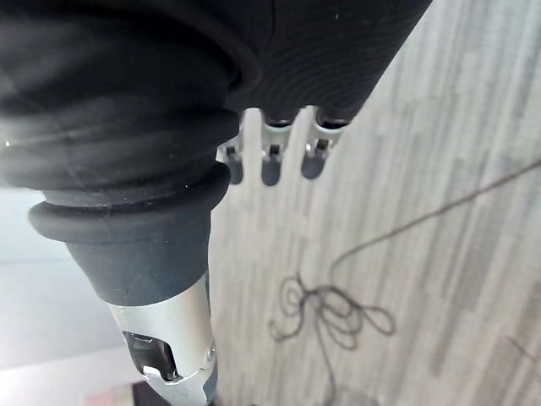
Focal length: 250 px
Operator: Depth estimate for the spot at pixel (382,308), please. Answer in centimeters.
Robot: It's roughly 72.3 centimeters from the lens.
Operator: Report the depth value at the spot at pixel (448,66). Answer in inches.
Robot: Maybe 22.7 inches.
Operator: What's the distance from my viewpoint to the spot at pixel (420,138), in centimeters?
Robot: That's 63.3 centimeters.
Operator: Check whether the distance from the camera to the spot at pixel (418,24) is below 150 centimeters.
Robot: Yes.
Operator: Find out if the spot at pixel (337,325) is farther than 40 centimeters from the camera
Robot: Yes.
